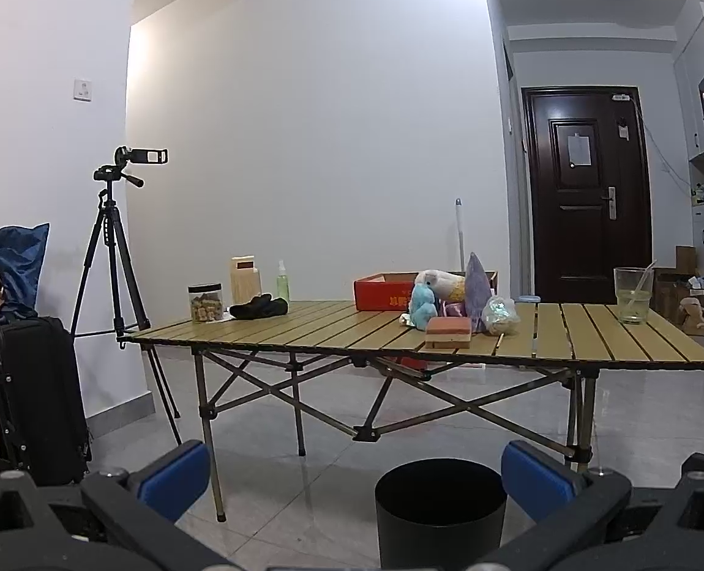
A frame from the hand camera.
The distance between the camera and the spot at (x=345, y=268) comes out to 2.59 m.
Taking depth into account, the spot at (x=178, y=262) and the spot at (x=54, y=464) are 2.29 m apart.
Going straight from the spot at (x=145, y=255) to the spot at (x=638, y=195) covers 4.51 m.
